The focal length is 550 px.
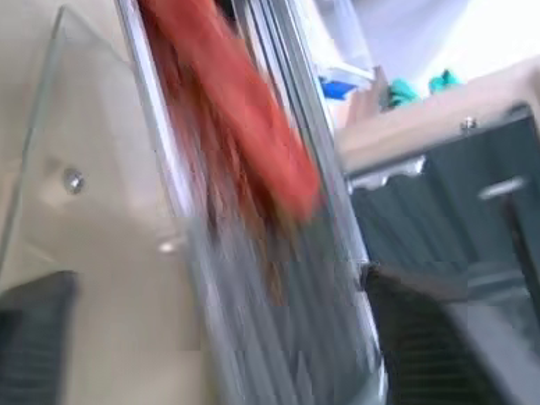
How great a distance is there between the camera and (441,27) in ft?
3.302

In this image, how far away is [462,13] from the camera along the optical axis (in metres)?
0.992

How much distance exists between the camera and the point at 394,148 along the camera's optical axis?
11.62 inches

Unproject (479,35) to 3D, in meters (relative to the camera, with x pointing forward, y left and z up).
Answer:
(0.959, -0.335, 0.269)

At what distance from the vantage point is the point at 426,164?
11.73 inches

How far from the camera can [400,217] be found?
342 mm

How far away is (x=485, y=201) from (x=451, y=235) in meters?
0.040

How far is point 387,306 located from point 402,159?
0.694ft

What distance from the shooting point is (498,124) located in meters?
0.263

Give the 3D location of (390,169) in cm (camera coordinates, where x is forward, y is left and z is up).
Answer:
(30.3, -6.2, 1.7)

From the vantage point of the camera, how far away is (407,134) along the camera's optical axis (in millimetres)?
291

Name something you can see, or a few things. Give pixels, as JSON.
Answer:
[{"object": "door", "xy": [54, 205]}]

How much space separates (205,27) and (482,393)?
99mm

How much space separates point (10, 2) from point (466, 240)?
287 millimetres

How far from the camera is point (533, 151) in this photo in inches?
10.51
